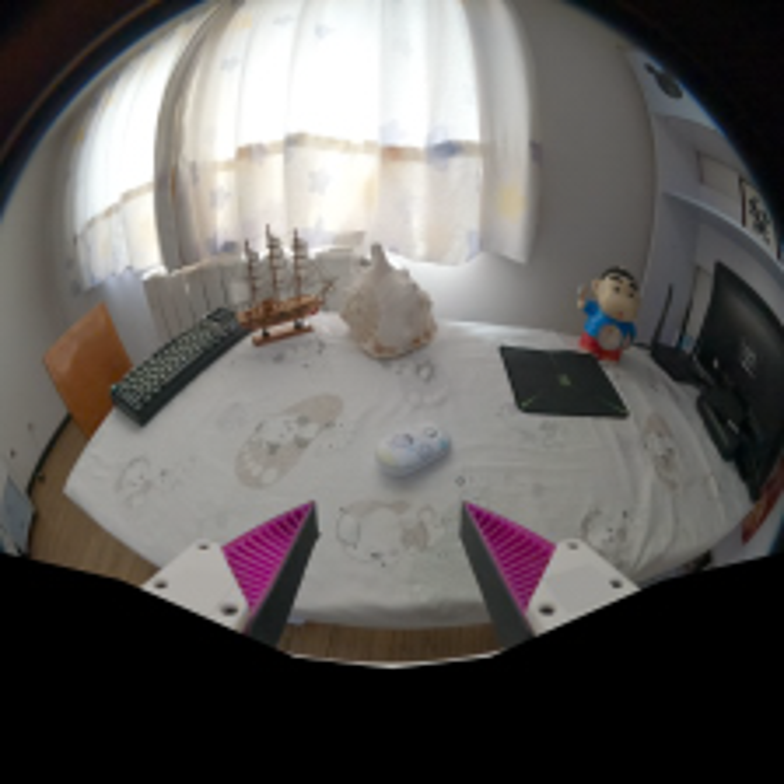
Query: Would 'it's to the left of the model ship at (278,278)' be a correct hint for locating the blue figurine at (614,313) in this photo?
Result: No
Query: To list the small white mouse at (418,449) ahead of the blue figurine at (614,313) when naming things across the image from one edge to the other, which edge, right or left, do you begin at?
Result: Left
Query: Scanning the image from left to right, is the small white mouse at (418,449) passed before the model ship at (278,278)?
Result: No
